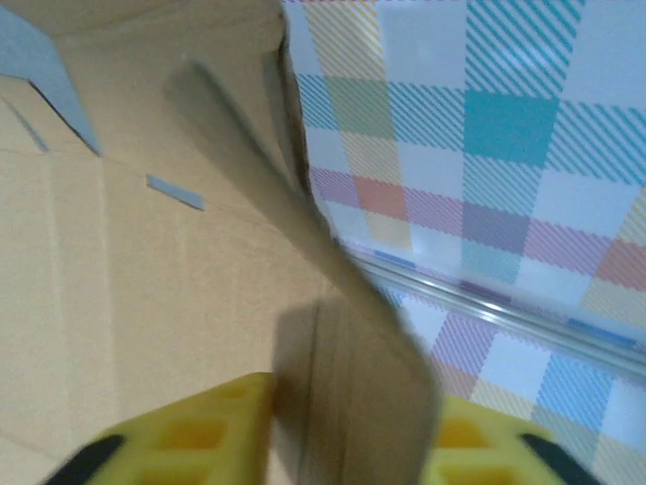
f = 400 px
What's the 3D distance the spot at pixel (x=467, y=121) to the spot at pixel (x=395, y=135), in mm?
Looks like 100 millimeters.

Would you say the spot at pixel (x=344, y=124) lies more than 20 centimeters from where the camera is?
Yes

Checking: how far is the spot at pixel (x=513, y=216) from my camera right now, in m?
About 0.511 meters.

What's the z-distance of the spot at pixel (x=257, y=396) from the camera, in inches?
Depth: 3.0 inches.

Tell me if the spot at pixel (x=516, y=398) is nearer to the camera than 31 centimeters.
No

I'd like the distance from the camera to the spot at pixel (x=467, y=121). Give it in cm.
The spot at pixel (x=467, y=121) sits about 43.0 centimeters away.

